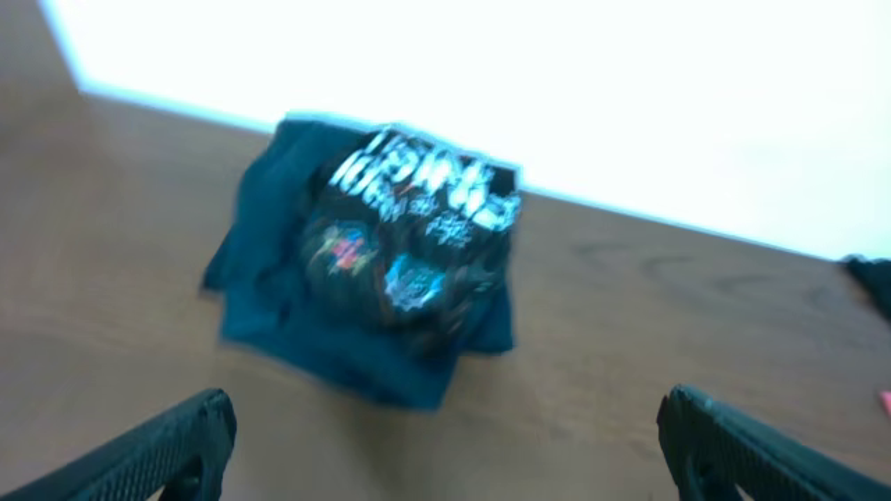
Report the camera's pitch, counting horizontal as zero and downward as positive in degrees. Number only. 48
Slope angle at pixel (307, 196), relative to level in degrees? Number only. 40
